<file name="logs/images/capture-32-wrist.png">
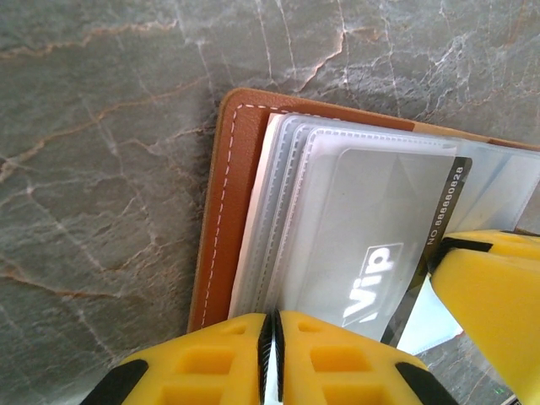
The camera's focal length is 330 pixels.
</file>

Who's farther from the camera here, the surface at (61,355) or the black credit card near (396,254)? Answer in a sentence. That would be the black credit card near (396,254).
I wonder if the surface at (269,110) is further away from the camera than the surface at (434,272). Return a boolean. False
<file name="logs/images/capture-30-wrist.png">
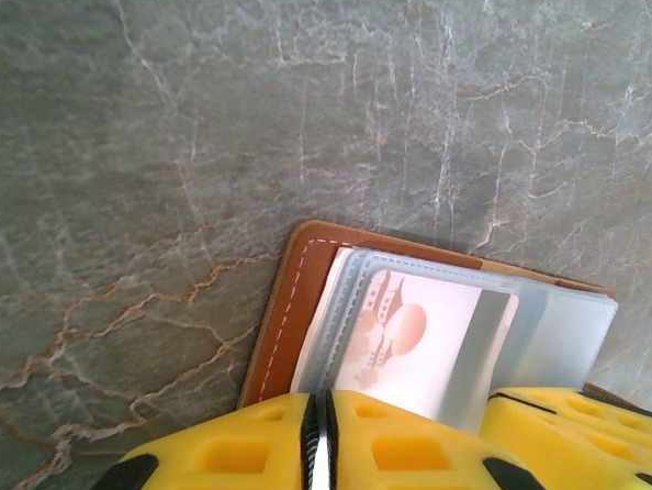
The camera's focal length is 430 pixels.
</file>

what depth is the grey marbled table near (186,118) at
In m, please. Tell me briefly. About 0.063m.
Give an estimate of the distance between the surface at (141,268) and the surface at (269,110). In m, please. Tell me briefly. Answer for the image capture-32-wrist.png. Close to 0.047m.
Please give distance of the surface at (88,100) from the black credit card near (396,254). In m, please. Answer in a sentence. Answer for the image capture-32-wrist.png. I get 0.095m.
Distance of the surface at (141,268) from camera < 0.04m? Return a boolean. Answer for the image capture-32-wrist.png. False
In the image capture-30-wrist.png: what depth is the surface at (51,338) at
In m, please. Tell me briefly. Estimated at 0.063m.
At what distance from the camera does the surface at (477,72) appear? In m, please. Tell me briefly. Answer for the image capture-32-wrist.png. Maybe 0.114m.
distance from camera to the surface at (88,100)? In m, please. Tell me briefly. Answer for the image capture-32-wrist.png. Close to 0.060m.
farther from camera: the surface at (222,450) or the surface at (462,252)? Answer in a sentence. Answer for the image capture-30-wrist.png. The more distant is the surface at (462,252).
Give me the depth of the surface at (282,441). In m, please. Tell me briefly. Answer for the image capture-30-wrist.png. Looks like 0.067m.
